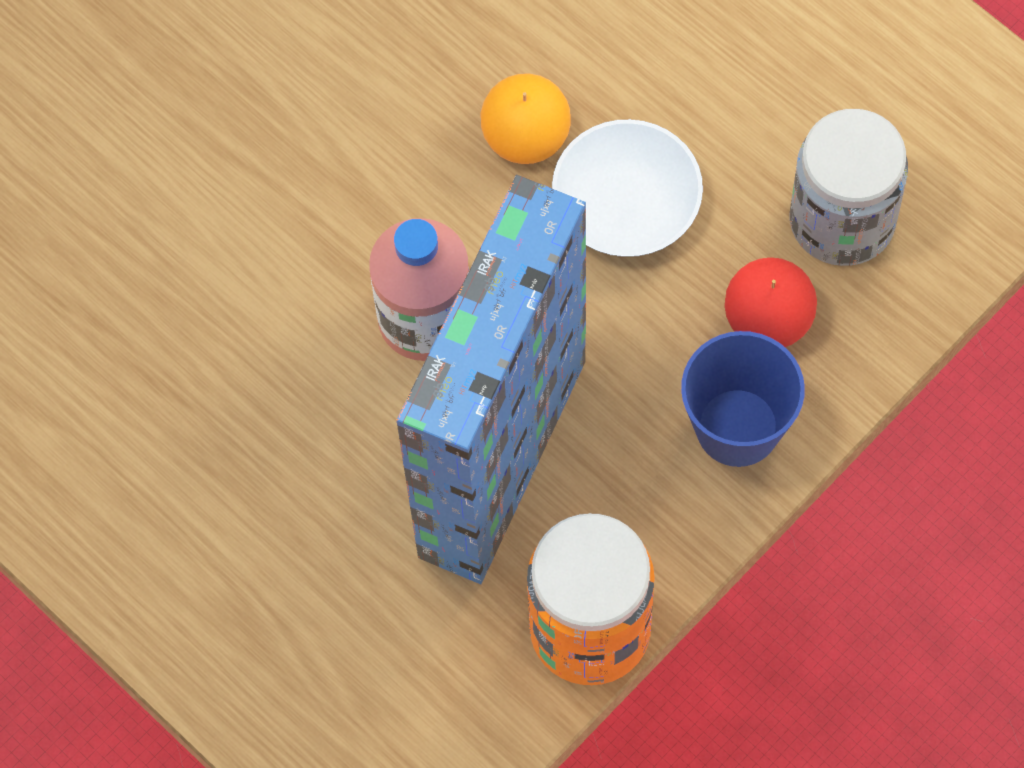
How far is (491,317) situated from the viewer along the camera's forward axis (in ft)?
6.515

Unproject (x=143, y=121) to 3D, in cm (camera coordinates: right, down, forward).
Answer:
(-27.7, -19.7, 235.2)

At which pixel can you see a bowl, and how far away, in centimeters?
[631,186], 232.0 centimeters

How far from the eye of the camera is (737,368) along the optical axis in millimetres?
2233

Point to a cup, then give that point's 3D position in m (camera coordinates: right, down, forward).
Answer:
(741, 396), at (0.166, 0.009, 2.258)

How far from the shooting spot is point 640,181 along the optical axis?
2.321 m

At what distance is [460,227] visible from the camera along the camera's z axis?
2315mm

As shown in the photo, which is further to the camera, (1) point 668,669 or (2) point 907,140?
(1) point 668,669

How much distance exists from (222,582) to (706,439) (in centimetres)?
35.7

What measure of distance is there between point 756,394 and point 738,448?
92 mm

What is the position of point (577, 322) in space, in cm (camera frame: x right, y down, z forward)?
(4.5, -4.3, 217.0)

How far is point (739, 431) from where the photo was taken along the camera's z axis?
2.248 meters

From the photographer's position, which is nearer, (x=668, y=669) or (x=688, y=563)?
(x=688, y=563)

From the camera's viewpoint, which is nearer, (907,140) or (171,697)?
(171,697)

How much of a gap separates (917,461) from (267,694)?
1145 millimetres

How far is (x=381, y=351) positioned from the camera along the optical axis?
7.482 feet

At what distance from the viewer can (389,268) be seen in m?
2.180

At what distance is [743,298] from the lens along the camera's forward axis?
7.317 ft

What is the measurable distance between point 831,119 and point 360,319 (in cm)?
37.2
